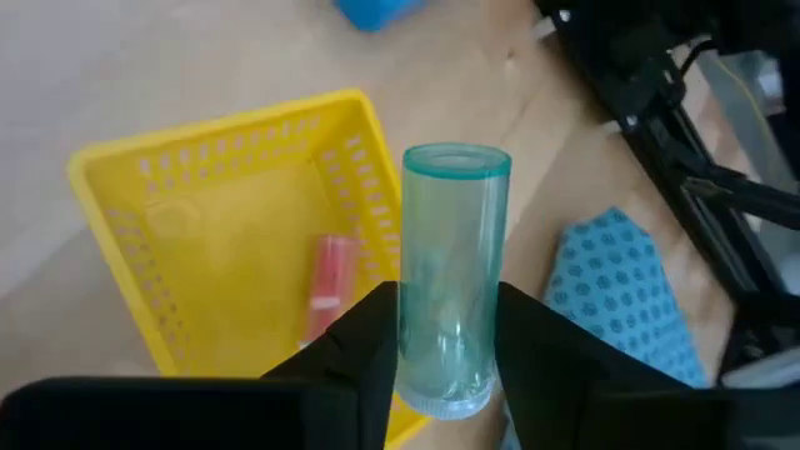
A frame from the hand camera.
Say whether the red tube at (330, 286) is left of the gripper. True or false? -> True.
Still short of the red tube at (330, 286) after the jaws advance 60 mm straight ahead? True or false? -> True.
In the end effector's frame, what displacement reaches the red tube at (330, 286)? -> Left by 48 mm; down by 45 mm; forward by 91 mm.
